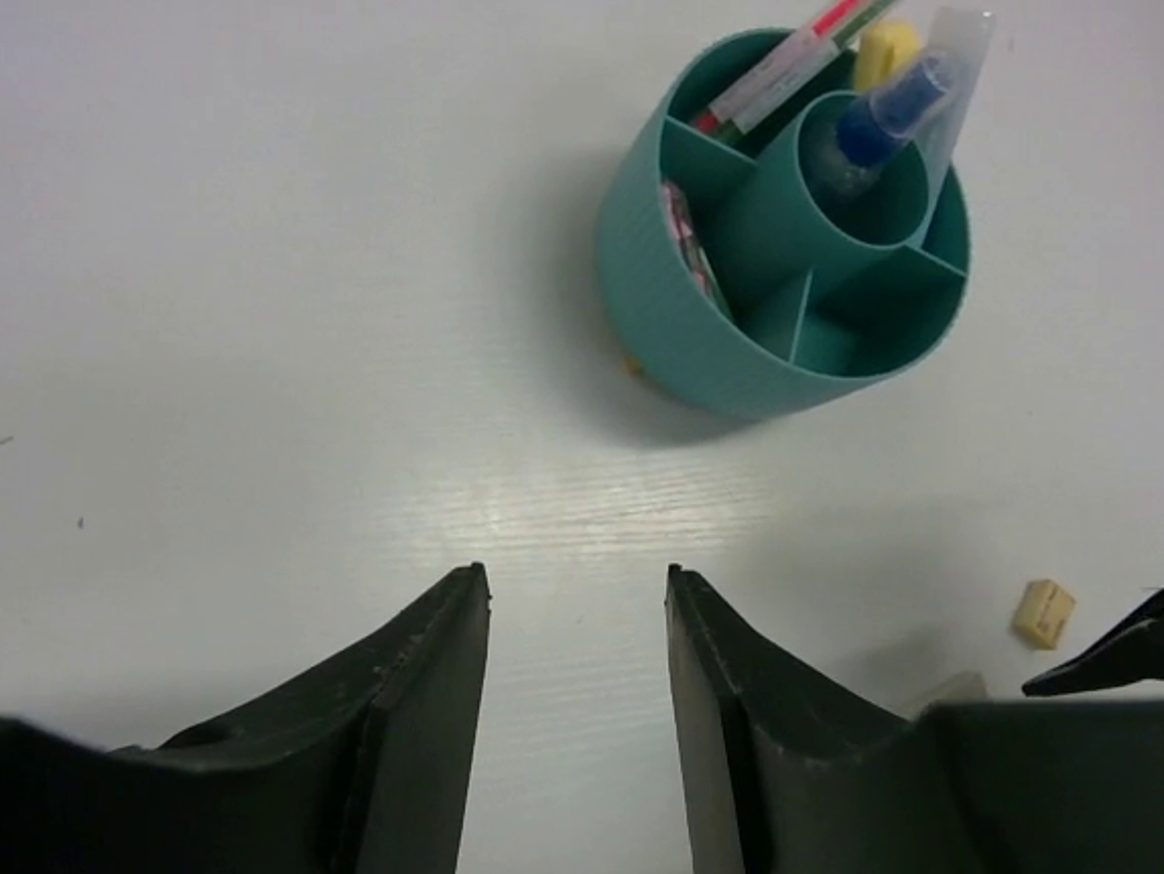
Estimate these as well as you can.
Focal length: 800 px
open gripper how much for the small tan block near [1047, 604]? Reply in plain English.

Width-wise, the small tan block near [1047, 604] comes in at 27mm.

Work out how far the small tan block near [1047, 604] is from the camera's viewpoint. Reply in plain English.

In this image, the depth of the small tan block near [1047, 604] is roughly 433mm.

